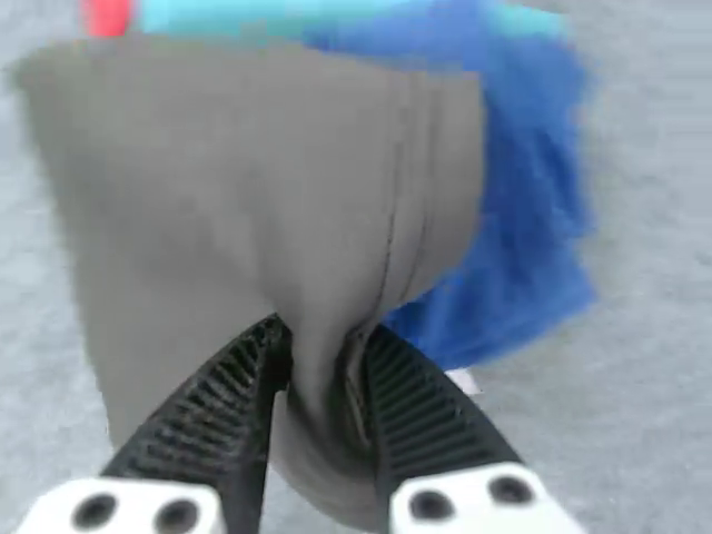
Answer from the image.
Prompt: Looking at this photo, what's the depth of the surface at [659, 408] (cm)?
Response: 28.0 cm

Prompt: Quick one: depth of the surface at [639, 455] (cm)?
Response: 28.2 cm

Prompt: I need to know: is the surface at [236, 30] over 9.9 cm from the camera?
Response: yep

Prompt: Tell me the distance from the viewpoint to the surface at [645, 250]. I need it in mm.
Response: 270 mm

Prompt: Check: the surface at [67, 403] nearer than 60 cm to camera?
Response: yep

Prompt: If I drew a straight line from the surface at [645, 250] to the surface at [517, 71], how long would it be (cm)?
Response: 15.6 cm

